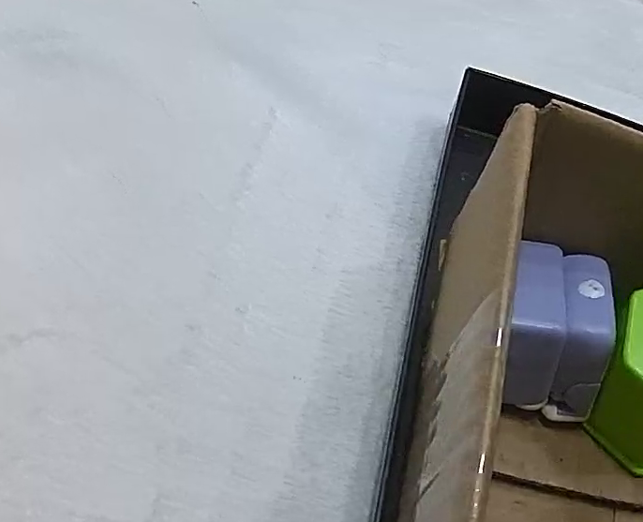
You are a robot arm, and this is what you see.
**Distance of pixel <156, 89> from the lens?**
~30.2 cm

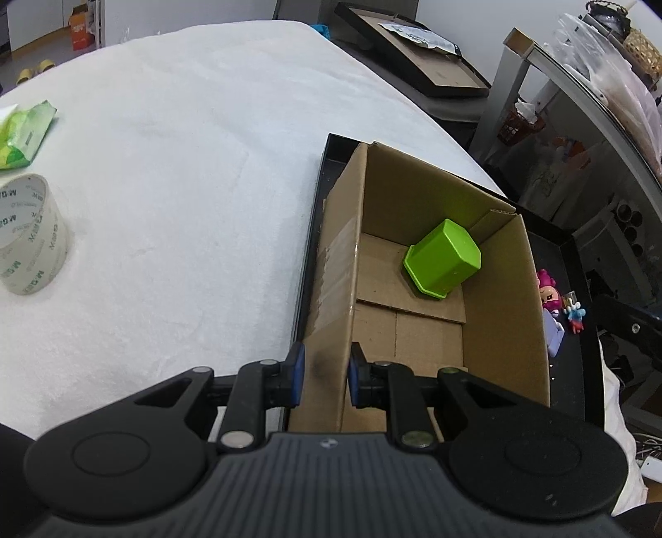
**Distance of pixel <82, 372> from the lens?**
~15.6 cm

